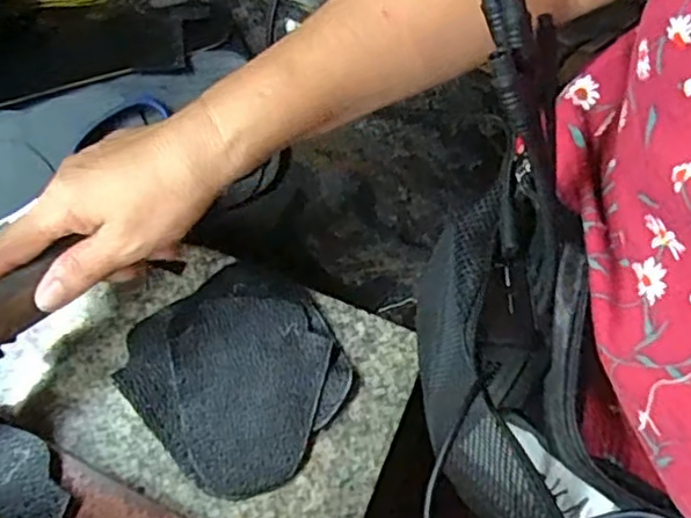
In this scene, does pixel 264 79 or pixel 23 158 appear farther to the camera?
pixel 23 158

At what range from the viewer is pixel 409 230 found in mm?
469

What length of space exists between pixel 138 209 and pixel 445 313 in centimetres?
16.1

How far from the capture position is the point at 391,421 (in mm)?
410

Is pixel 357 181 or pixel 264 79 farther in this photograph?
pixel 357 181

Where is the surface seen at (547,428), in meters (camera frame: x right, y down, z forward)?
(0.103, 0.086, 0.368)

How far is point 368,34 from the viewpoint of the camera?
0.338 meters

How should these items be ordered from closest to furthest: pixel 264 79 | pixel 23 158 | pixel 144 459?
pixel 264 79, pixel 144 459, pixel 23 158

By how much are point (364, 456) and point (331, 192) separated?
170 mm

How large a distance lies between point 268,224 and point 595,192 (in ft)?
0.711

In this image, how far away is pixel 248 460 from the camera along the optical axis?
0.393 meters

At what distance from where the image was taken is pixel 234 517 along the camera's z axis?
1.274 feet

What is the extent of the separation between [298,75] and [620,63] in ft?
0.534

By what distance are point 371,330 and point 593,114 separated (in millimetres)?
175

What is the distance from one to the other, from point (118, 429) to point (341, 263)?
16.5cm

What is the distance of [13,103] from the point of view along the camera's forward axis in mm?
456

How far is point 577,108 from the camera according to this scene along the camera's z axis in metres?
0.358

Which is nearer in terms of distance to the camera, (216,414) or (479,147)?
(216,414)

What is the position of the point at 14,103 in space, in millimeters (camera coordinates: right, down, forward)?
(-216, -102, 457)

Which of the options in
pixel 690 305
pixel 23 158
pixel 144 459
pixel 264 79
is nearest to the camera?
pixel 690 305

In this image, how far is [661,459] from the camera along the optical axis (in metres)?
0.264

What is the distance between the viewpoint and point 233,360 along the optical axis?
0.406 metres

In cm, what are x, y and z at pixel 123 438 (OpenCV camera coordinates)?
(-12.3, 9.9, 39.9)
